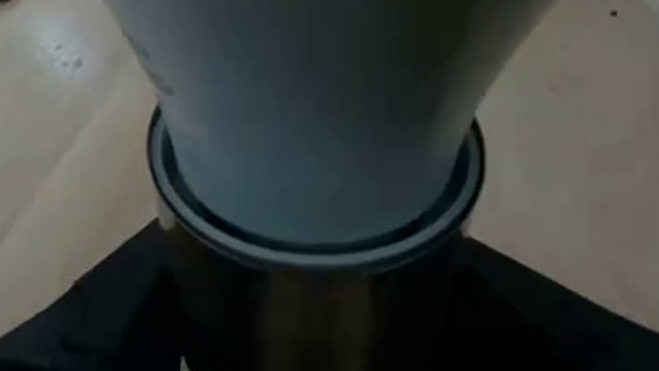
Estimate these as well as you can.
> what's the real distance the spot at (306, 273) to the spot at (610, 97)
I need it in centimetres. No need to be exact.
Around 24 centimetres
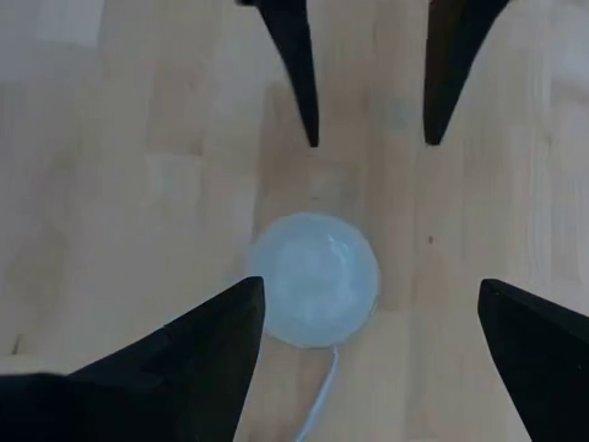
> what's the real distance the spot at (416, 66) to the spot at (389, 125)
I need it in centimetres. No need to be exact.
Around 6 centimetres
